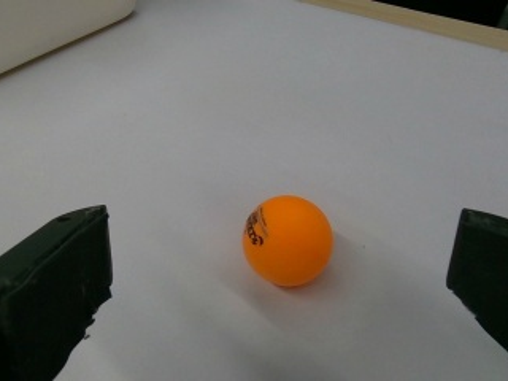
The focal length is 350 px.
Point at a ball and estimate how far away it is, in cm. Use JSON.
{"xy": [288, 240], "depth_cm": 13.7}
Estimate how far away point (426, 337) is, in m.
0.140
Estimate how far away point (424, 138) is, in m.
0.215
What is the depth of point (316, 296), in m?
0.155
